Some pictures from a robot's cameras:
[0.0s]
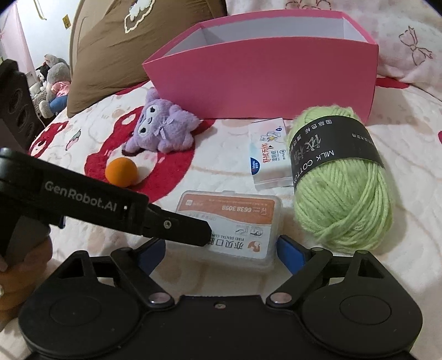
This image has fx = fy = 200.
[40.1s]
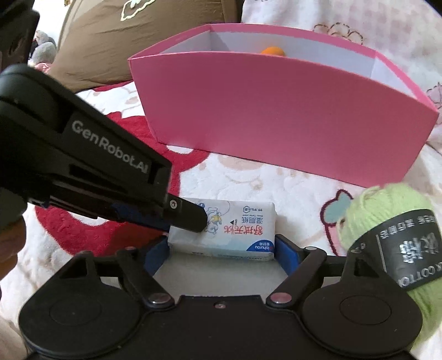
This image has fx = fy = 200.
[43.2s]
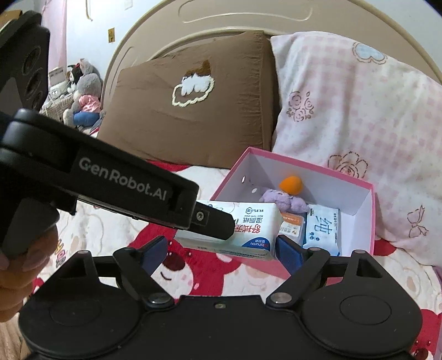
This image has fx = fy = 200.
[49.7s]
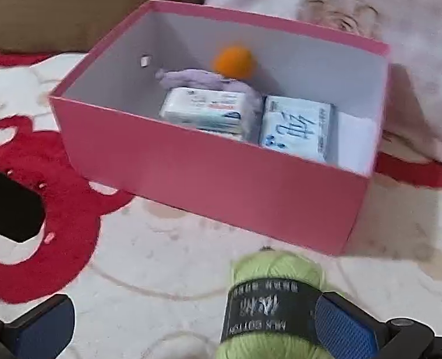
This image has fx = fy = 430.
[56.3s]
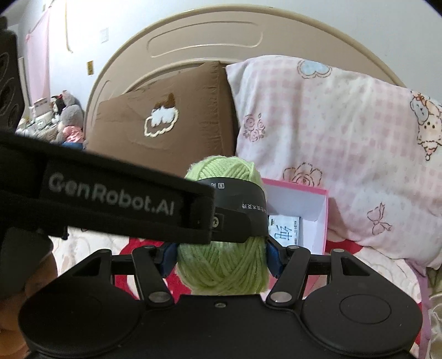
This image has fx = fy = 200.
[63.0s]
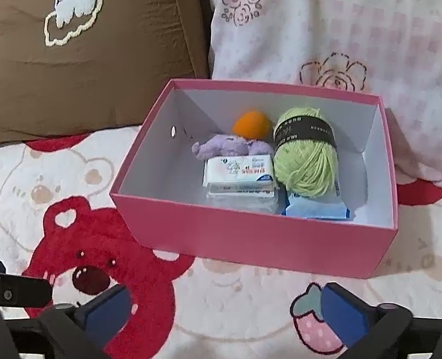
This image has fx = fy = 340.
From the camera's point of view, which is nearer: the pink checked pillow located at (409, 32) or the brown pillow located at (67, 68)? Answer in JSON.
{"answer": "pink checked pillow"}
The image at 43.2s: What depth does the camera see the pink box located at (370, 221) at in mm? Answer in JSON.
{"answer_mm": 290}
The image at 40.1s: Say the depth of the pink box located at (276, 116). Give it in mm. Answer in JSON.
{"answer_mm": 157}
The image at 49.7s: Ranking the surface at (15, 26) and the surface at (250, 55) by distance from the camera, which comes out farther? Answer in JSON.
{"answer": "surface at (15, 26)"}
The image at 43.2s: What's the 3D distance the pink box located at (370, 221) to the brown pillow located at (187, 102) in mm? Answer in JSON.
{"answer_mm": 499}
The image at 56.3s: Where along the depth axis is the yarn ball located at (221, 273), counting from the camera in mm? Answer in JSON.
{"answer_mm": 115}
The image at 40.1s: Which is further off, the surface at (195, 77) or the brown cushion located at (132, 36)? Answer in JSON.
{"answer": "brown cushion located at (132, 36)"}
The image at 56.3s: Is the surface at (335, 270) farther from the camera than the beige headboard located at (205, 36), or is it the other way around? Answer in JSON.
{"answer": "beige headboard located at (205, 36)"}
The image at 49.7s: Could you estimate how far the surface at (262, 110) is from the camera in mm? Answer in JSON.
{"answer_mm": 484}
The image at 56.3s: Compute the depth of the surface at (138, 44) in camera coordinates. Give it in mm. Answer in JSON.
{"answer_mm": 564}
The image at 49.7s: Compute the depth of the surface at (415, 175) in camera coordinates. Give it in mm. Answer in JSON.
{"answer_mm": 440}
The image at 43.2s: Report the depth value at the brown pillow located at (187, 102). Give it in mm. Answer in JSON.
{"answer_mm": 502}
